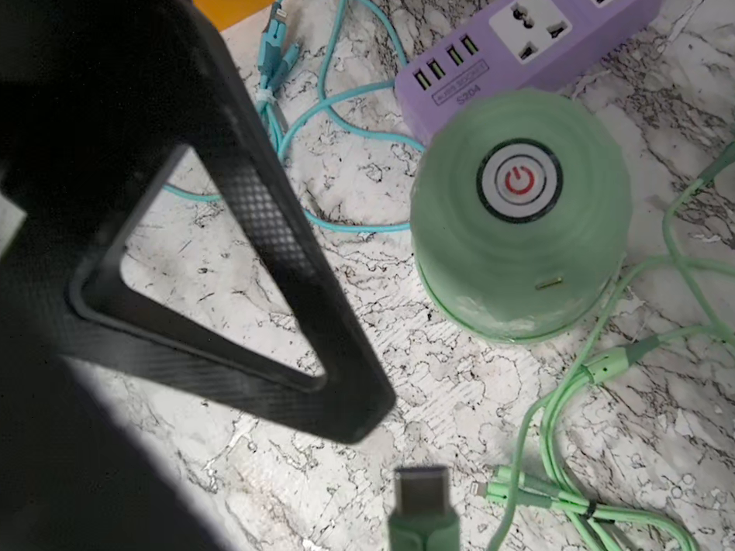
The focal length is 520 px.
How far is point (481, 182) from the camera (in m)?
0.185
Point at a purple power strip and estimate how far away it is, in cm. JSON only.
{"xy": [542, 26], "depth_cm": 28.4}
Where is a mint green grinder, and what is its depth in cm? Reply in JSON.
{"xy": [522, 212], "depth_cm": 18.0}
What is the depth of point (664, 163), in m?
0.291
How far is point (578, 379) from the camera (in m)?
0.276
